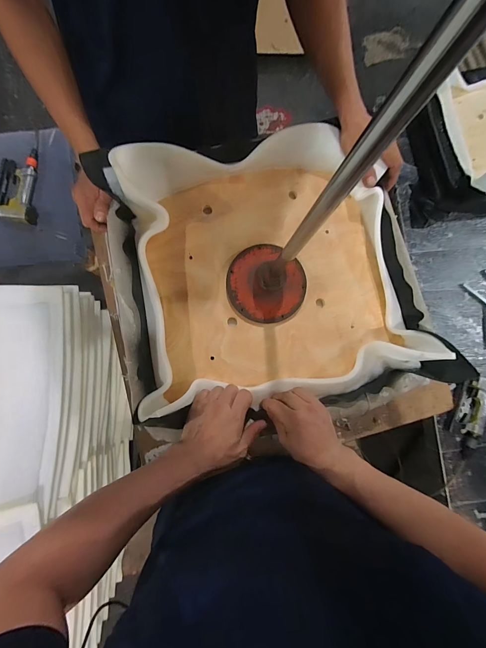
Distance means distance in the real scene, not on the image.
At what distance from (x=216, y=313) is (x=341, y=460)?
0.309 meters

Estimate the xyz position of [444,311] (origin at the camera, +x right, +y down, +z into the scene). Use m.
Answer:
(0.641, -0.037, 0.966)

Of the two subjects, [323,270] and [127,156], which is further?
[323,270]

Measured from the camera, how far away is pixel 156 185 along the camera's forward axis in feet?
1.703

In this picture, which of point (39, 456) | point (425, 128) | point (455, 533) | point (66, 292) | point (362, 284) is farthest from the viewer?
point (425, 128)

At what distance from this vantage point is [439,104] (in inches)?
36.01

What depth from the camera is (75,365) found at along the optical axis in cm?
85.0

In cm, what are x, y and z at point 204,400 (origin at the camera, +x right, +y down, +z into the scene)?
(-6.4, 12.5, 47.5)

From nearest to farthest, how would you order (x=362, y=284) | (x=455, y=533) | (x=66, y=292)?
(x=455, y=533), (x=362, y=284), (x=66, y=292)

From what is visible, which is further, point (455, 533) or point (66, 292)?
point (66, 292)

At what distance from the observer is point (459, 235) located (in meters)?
1.001

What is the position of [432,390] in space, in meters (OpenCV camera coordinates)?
(0.383, 0.135, 0.611)

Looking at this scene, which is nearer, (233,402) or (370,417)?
(233,402)

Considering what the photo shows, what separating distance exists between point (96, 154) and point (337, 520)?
24.52 inches

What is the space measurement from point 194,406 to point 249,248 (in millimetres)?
301

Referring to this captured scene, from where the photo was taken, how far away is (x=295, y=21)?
1.616ft

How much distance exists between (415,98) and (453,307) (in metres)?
0.991

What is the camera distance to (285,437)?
0.446m

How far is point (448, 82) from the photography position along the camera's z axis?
0.884 metres

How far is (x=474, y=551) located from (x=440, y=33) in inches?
16.87

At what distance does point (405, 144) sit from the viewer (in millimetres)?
999

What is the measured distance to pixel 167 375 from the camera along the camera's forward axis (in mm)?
486

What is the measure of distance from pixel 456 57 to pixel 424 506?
16.49 inches
